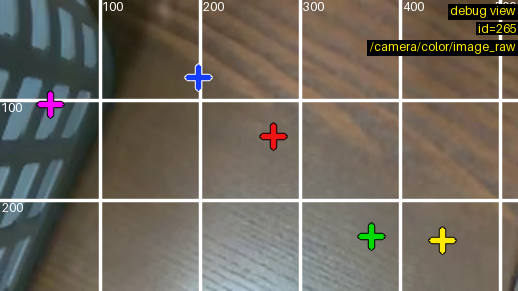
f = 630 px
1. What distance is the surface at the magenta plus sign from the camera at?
approximately 0.25 meters
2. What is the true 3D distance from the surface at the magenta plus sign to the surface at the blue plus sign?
approximately 0.09 meters
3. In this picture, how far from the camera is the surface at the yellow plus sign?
approximately 0.29 meters
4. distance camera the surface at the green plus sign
approximately 0.30 meters
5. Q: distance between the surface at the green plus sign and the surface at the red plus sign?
approximately 0.07 meters
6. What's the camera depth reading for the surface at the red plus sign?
approximately 0.31 meters
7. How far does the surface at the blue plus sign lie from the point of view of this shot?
approximately 0.32 meters
